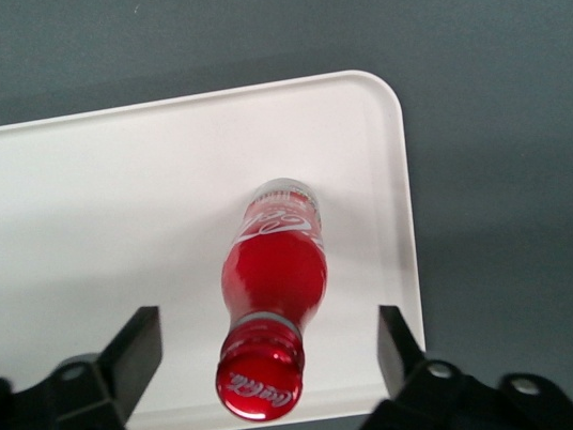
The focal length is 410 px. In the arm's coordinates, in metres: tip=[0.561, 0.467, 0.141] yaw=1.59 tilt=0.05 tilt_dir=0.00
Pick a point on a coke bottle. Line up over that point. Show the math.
Coke bottle: pixel (273, 282)
Going straight down, the gripper lands at: (264, 317)
Error right in the picture: about 0.003 m
Error up in the picture: about 0.008 m
Picture right, in the arm's axes = (cos(yaw), sin(yaw)) = (cos(1.59), sin(1.59)) = (-0.019, 1.000)
Picture up, in the arm's axes = (-sin(yaw), cos(yaw)) = (-1.000, -0.019)
Move = error right * picture right + error up * picture up = 0.003 * (-0.019, 1.000) + 0.008 * (-1.000, -0.019) = (-0.008, 0.003) m
Target = tip + move = (0.561, 0.467) + (-0.008, 0.003) = (0.553, 0.470) m
Distance to move = sqrt((-0.008)^2 + 0.003^2) = 0.009 m
Lined up already (within 0.02 m)? 0.009 < 0.02, so yes
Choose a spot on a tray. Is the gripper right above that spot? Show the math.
Tray: pixel (104, 229)
Going straight down, the gripper lands at: (264, 317)
Error right in the picture: about -0.133 m
Error up in the picture: about -0.012 m, ignoring height (the point only appears above the landing spot because of the viewpoint)
Picture right, in the arm's axes = (cos(yaw), sin(yaw)) = (cos(1.59), sin(1.59)) = (-0.019, 1.000)
Picture up, in the arm's axes = (-sin(yaw), cos(yaw)) = (-1.000, -0.019)
Move = error right * picture right + error up * picture up = -0.133 * (-0.019, 1.000) + (-0.012) * (-1.000, -0.019) = (0.015, -0.133) m
Target = tip + move = (0.561, 0.467) + (0.015, -0.133) = (0.576, 0.334) m
Distance to move = sqrt(0.015^2 + (-0.133)^2) = 0.134 m
Lined up (within 0.02 m)? 0.134 >= 0.02, so no
